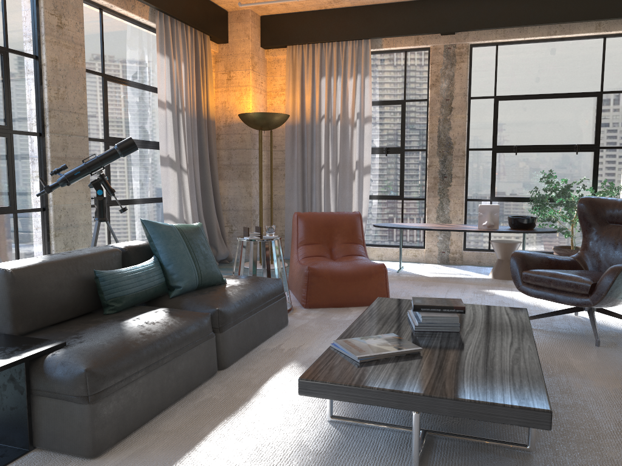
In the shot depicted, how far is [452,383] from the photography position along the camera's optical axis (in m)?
2.02

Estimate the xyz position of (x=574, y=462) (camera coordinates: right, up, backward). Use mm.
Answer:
(1012, -879, -2066)

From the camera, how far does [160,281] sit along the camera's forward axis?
3.13 meters

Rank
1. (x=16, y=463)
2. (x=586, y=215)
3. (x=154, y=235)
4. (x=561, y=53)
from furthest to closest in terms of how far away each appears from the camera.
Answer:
(x=561, y=53), (x=586, y=215), (x=154, y=235), (x=16, y=463)

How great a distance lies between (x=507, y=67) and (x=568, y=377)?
4.57 meters

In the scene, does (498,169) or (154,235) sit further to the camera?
(498,169)

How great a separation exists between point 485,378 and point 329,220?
10.2ft

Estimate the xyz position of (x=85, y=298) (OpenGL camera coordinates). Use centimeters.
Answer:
(-116, -34, -278)

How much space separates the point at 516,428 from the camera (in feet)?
7.65

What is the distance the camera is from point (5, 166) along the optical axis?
13.7 feet

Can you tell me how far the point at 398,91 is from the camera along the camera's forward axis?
6.89 meters

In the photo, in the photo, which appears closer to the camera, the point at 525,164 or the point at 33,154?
the point at 33,154

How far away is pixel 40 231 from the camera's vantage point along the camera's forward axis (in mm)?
4523

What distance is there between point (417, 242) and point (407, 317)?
4.13 m

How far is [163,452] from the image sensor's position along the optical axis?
2.13 meters

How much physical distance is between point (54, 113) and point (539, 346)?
164 inches

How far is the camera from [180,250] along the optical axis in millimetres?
3276

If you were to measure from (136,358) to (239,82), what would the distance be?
5.26 meters

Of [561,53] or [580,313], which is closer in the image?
[580,313]

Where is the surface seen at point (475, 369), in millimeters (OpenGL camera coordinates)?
(664, -551, -2175)

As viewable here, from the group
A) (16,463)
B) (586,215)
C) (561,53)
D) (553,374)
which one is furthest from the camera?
(561,53)

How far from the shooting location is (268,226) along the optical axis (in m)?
4.24

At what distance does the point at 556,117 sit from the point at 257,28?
3.88 meters
